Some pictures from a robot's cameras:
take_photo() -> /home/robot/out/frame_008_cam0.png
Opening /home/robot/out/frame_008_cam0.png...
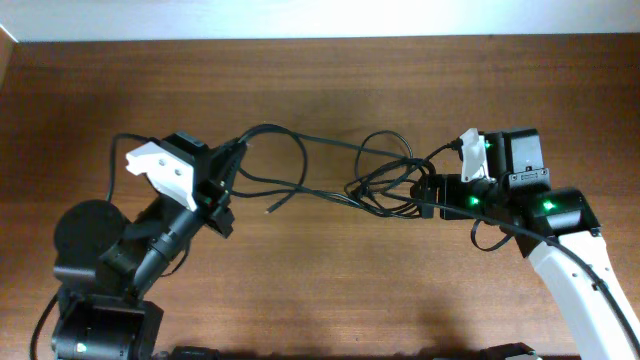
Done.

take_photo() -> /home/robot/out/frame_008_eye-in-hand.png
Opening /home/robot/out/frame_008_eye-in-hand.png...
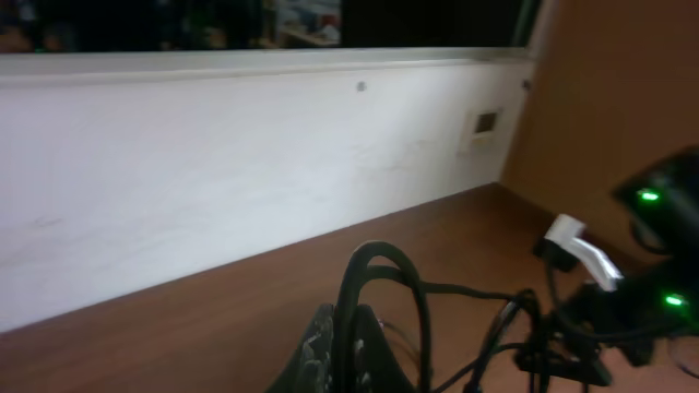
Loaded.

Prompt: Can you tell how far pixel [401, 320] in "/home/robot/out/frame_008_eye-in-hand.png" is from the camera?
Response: 627 millimetres.

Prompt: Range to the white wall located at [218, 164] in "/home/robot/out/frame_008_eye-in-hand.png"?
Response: 600 millimetres.

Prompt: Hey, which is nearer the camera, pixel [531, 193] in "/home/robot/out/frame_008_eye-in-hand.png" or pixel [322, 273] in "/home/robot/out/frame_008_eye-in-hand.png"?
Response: Pixel [322, 273] in "/home/robot/out/frame_008_eye-in-hand.png".

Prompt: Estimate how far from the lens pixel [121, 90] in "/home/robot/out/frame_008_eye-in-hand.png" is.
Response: 474 millimetres.

